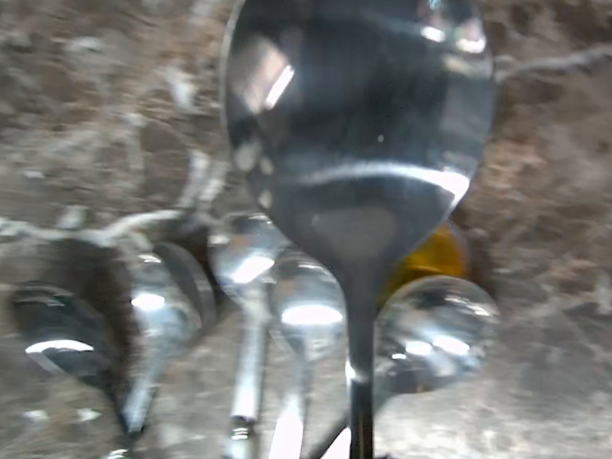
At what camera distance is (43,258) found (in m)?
0.240

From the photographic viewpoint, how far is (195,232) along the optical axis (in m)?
0.213

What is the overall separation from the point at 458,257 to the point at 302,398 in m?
0.087

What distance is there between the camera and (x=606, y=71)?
0.507 ft

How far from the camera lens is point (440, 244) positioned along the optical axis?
0.546ft

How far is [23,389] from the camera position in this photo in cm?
25.6

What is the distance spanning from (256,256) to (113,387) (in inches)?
3.83

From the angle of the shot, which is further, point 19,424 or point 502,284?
point 19,424

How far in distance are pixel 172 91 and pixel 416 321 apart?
0.412 feet

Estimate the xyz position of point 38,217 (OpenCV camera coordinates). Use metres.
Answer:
(-0.115, -0.006, 0.237)

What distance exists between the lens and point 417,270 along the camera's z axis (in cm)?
16.8

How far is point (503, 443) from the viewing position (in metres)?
0.188

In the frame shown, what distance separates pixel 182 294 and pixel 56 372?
0.069 m

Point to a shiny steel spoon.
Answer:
(357, 78)

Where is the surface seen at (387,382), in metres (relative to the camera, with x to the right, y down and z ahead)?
(0.030, 0.050, 0.181)

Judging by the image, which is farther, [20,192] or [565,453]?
[20,192]

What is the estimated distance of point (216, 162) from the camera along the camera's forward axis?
0.205 meters

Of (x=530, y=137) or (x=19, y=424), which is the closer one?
(x=530, y=137)
